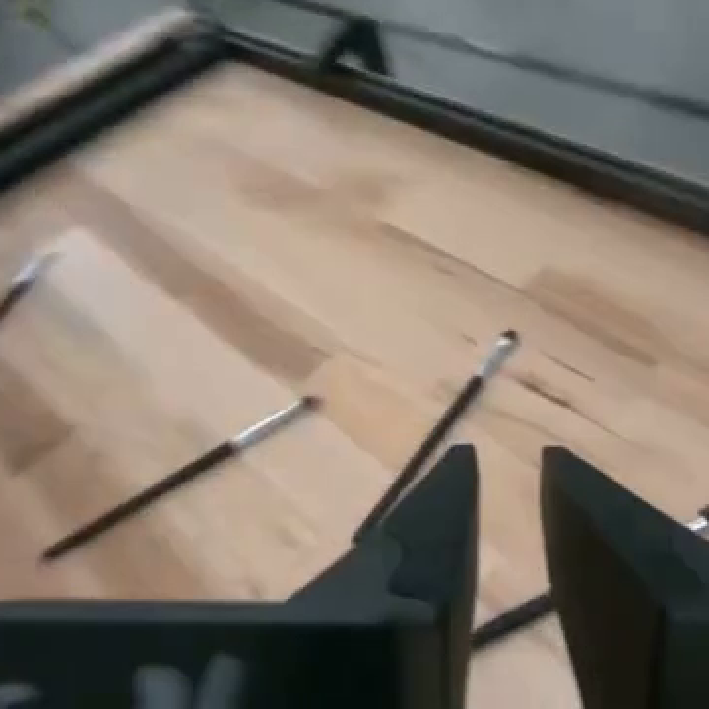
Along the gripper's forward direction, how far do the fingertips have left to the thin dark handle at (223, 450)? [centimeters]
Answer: Around 20.0 centimeters to go.
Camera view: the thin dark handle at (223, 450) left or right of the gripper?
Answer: Hmm, left.
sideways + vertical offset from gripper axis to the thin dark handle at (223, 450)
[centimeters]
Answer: It's 12.8 centimeters left and 10.7 centimeters down.
